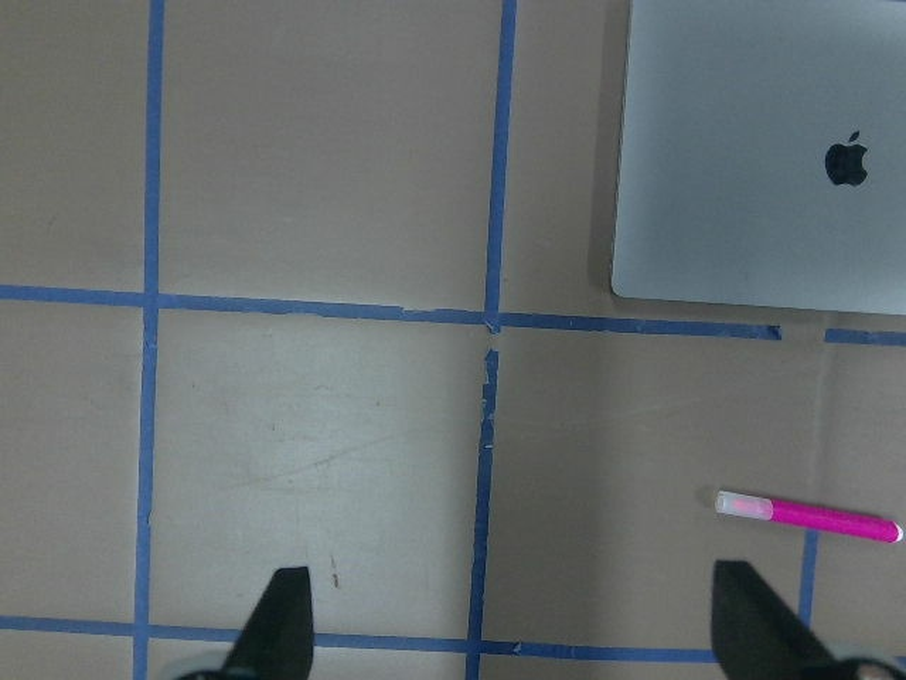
The straight-line distance between the gripper tips and the magenta pen @ (x=807, y=516) is 38.8 cm.
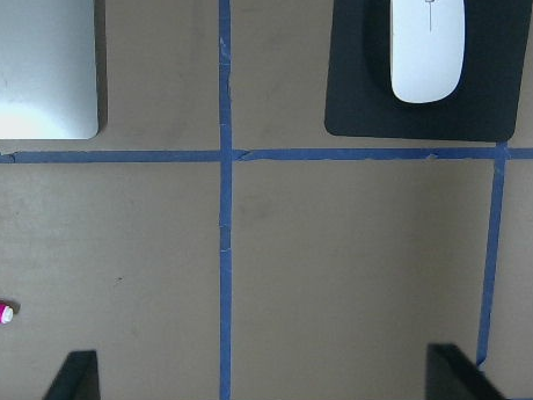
The straight-line distance between the gripper tips and the mouse @ (x=428, y=29) is 33.9 cm.
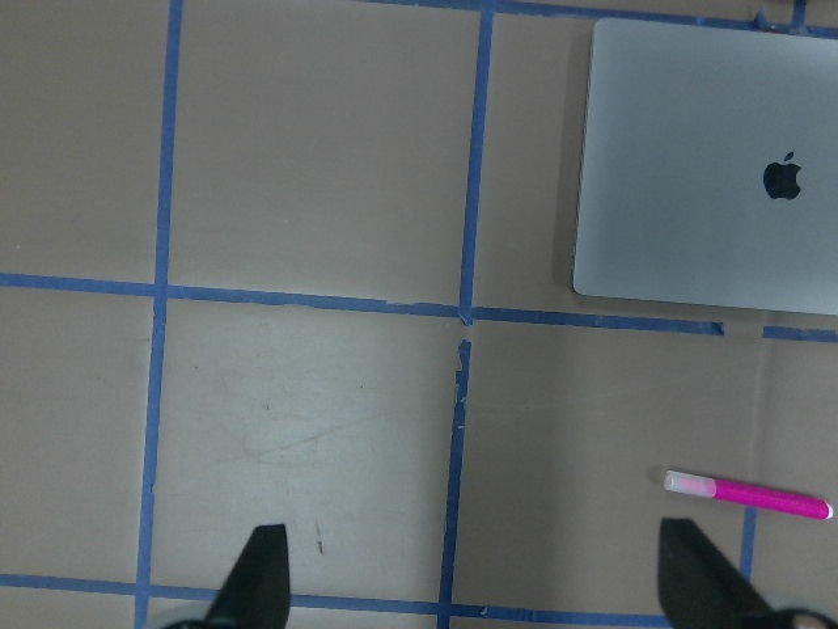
The straight-line distance between the gripper tips and the pen @ (x=746, y=493) is 40.6 cm.
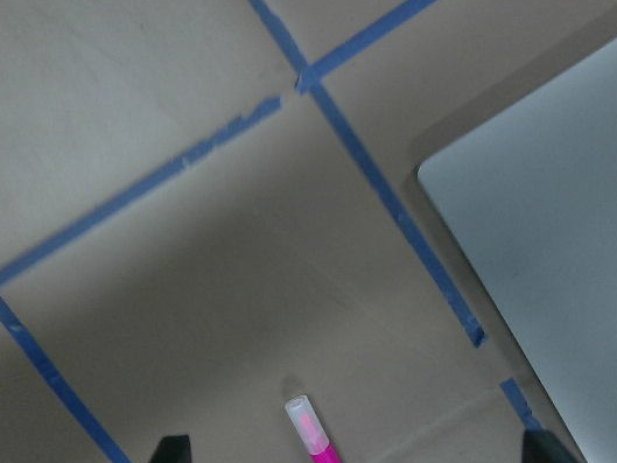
The straight-line distance between the gripper tips and the notebook @ (x=565, y=236) is 22.3 cm.
